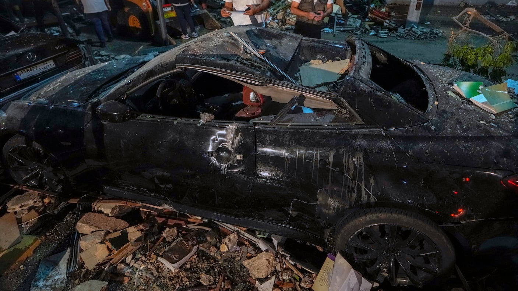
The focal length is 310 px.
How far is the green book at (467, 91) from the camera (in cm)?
250.4
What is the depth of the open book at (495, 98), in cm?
233.2
